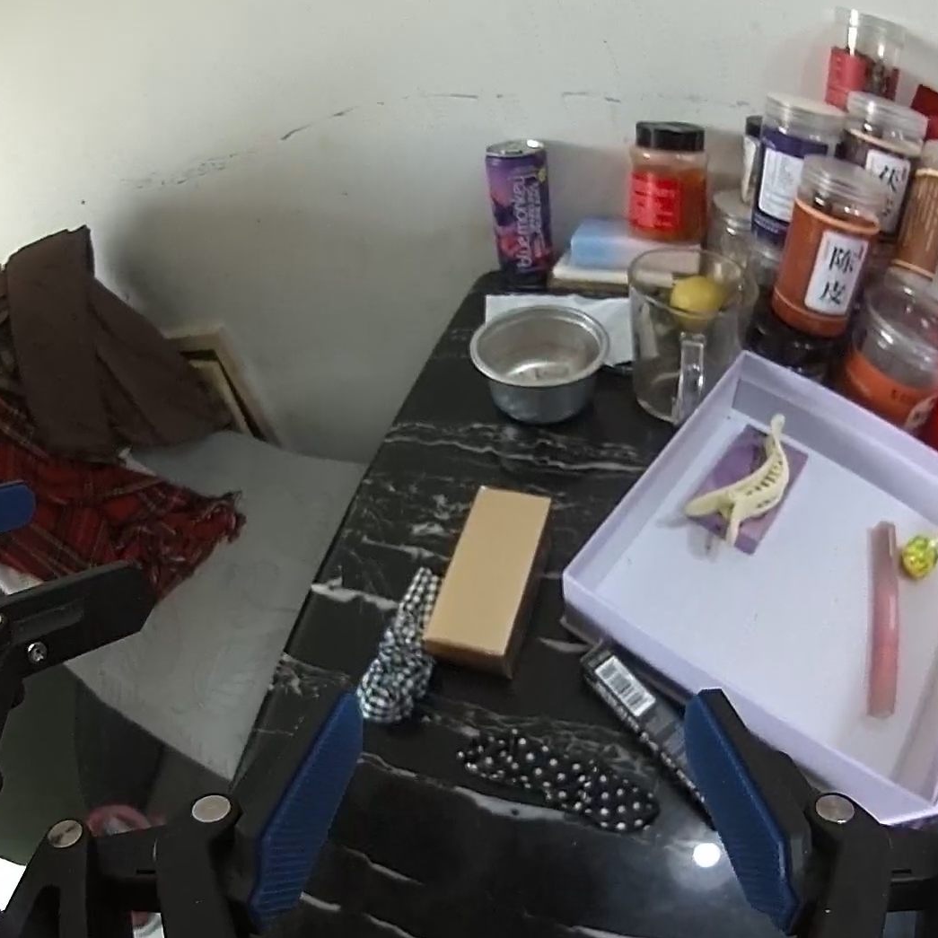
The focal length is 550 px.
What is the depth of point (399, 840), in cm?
25.5
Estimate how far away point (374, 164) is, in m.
0.46
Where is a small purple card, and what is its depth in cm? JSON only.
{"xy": [741, 458], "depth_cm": 34.3}
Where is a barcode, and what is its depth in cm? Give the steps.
Pixel: (612, 672)
Endpoints: (602, 663), (647, 710)
Apparent size = √((647 − 602)² + (710 − 663)²) = 65 px
Actual size ≈ 3.3 cm
Depth = focal length × actual size / apparent size = 550 × 3.3 / 65 = 27.9 cm
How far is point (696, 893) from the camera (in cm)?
22.7
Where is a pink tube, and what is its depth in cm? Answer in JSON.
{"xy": [881, 539], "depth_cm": 30.8}
